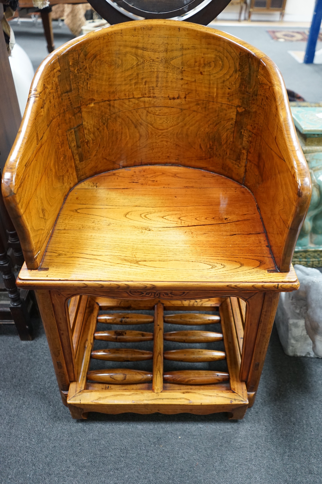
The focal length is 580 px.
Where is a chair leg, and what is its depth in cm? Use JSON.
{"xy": [54, 340], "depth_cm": 144.1}
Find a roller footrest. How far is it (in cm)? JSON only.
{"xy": [158, 379], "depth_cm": 156.3}
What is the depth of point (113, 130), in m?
1.619
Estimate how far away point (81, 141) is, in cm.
157.8
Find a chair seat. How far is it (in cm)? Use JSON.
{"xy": [159, 231], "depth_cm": 143.1}
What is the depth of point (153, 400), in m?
1.517
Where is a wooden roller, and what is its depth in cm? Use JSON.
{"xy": [119, 376], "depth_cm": 157.0}
